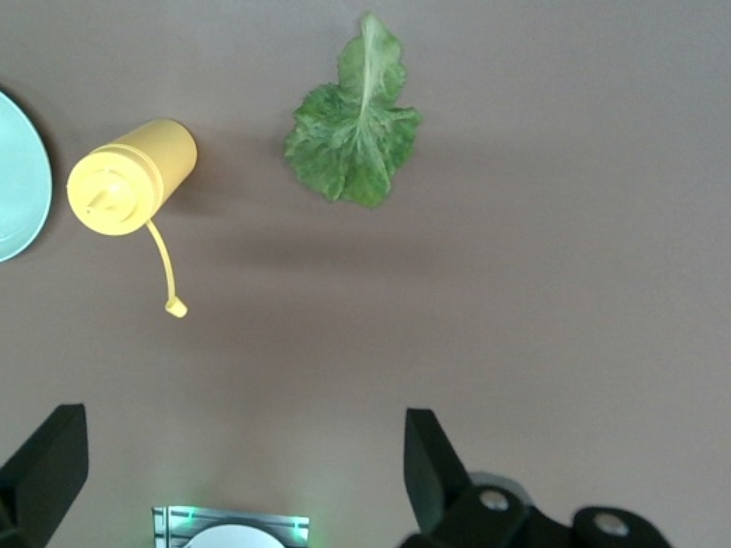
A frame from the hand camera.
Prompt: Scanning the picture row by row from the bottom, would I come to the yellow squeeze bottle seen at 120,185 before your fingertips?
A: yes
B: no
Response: B

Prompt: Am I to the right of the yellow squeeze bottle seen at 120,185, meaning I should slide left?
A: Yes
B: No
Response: A

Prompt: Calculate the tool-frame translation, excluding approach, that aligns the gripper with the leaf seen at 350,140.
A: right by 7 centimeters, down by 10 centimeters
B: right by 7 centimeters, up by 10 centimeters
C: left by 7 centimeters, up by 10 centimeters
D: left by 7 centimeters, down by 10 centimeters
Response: B

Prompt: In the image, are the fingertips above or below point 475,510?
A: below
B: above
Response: B

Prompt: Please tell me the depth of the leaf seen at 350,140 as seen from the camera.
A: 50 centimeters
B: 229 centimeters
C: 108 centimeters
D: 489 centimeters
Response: A

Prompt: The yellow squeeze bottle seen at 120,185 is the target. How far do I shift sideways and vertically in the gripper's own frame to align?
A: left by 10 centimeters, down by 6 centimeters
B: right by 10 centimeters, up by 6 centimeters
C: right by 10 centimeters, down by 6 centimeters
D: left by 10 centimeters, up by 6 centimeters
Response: D

